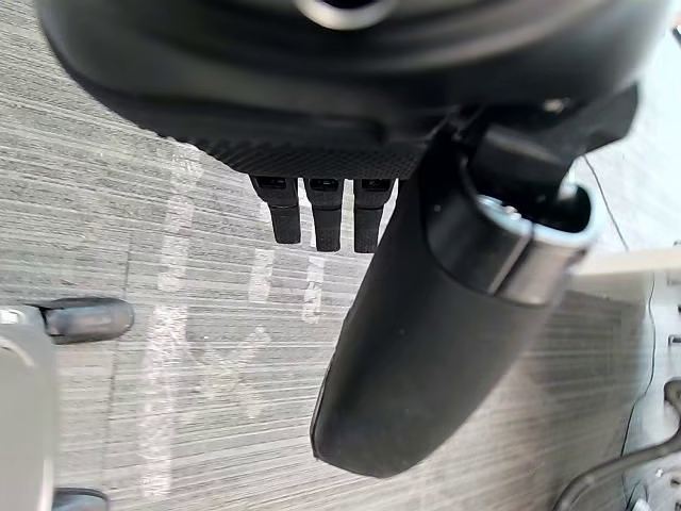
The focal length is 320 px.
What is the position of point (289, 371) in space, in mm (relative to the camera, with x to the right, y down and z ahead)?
(-139, 212, 660)

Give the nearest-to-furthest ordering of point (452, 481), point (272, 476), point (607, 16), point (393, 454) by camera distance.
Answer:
point (607, 16), point (393, 454), point (272, 476), point (452, 481)

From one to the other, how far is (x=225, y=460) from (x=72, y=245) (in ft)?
1.458

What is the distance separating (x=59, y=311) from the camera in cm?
45.1

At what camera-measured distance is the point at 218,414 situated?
58.3cm

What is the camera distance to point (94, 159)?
497mm

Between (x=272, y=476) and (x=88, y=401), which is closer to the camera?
(x=88, y=401)

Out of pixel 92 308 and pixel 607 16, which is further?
pixel 92 308

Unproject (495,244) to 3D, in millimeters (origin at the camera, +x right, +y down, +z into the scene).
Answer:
(21, -4, 49)

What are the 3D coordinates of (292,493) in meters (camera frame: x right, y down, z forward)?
(-0.130, 0.452, 0.636)

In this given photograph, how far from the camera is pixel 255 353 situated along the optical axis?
628 mm

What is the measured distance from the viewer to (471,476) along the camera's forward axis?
34.25 inches

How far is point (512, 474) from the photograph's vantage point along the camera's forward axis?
0.951m

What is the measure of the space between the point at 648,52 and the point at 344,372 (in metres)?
0.074

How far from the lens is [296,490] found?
25.28 inches

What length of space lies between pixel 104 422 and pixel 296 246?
0.438 m

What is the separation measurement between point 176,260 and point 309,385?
364 mm

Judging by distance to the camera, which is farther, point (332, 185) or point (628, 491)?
point (628, 491)

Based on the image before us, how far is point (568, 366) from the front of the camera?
45.25 inches

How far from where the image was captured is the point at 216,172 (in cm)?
60.0

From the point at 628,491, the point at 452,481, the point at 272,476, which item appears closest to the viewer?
the point at 272,476

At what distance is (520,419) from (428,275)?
3.811ft

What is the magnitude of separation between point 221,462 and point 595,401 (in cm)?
133.7
